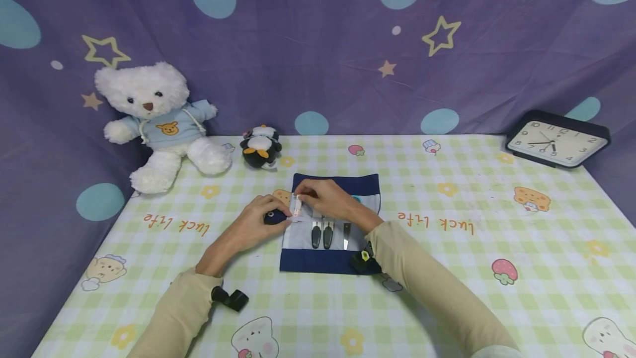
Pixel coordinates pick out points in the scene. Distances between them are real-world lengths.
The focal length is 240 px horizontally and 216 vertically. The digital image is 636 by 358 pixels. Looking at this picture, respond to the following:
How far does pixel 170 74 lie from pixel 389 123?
1.586 feet

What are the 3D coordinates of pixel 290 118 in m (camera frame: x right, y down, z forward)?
(-0.084, -0.163, 0.576)

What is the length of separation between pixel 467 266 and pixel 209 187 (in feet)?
1.74

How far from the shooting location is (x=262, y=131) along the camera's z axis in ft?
1.77

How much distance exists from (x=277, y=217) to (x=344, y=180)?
165 millimetres

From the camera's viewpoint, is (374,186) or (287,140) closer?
(374,186)

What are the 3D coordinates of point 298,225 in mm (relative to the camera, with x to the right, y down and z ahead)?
(-50, 98, 453)

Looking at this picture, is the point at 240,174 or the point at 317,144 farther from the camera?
the point at 317,144

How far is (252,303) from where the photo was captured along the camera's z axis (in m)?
0.38

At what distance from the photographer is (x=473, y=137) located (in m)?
0.59

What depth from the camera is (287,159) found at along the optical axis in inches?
22.28

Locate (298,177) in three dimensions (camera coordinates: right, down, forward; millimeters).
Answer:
(-57, -3, 510)

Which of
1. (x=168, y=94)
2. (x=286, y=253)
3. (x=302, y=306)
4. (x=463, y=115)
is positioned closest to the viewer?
(x=302, y=306)

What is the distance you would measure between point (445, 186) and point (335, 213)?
0.27 m

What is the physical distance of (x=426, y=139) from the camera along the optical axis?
23.32 inches

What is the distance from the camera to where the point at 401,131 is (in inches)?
23.61

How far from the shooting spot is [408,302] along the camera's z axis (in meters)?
0.37

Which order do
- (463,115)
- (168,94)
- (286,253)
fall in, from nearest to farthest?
(286,253) → (168,94) → (463,115)

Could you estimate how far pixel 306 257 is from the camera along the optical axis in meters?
0.41

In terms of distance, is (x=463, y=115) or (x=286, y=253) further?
(x=463, y=115)

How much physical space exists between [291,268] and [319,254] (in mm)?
55

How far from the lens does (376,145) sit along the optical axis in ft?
1.92

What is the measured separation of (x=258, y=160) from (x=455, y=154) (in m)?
0.46
